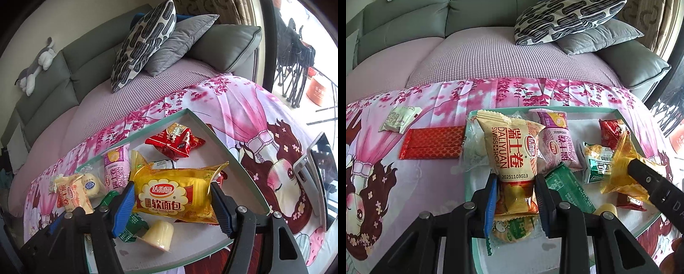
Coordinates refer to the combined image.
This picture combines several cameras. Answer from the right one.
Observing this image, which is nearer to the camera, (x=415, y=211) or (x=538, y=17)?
(x=415, y=211)

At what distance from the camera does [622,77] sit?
1.357ft

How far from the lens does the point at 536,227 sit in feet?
0.426

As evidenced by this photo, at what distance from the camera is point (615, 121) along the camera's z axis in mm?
198

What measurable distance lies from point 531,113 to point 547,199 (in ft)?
0.492

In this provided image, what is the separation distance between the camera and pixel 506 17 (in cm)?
60.9

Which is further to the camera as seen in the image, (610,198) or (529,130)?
(610,198)

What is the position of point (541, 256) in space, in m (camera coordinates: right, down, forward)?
(0.030, 0.137, 0.126)

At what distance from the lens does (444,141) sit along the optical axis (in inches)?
7.79

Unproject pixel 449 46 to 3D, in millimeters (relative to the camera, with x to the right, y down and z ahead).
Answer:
(-240, -337, 432)

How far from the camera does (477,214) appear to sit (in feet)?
0.238

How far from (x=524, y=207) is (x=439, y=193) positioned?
0.119 m

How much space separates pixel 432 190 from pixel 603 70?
1.912ft

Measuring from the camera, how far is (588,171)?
0.166 meters

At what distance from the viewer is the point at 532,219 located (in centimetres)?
13.3

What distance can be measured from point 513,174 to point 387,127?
25.4cm

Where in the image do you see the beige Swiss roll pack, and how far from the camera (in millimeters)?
(512,148), 118 millimeters

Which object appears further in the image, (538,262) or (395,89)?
(395,89)
